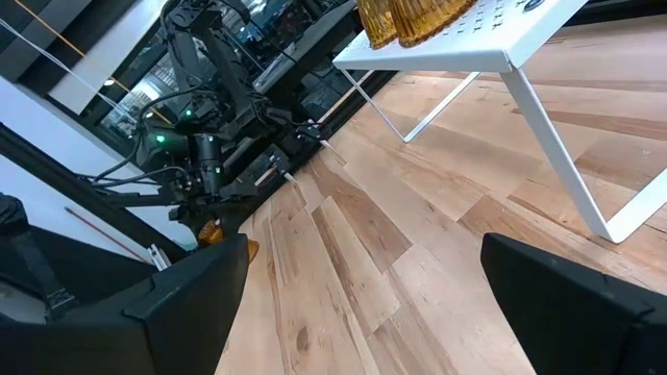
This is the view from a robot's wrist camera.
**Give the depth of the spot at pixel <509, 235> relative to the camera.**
approximately 10.6 in

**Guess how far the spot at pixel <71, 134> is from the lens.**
approximately 117.4 in

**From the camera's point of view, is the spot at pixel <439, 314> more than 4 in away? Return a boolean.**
true

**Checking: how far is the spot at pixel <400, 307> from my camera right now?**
approximately 11.6 in

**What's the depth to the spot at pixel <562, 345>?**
approximately 3.0 in

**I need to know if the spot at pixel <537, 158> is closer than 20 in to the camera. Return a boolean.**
true

